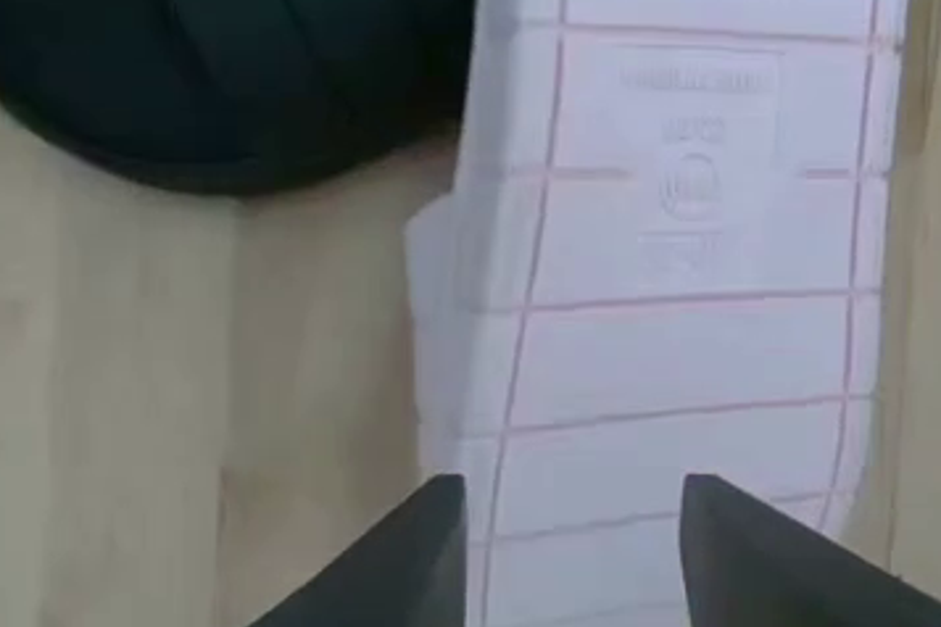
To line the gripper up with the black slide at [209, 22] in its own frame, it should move 72 mm to the left and 58 mm up.
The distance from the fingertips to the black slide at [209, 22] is 131 mm.
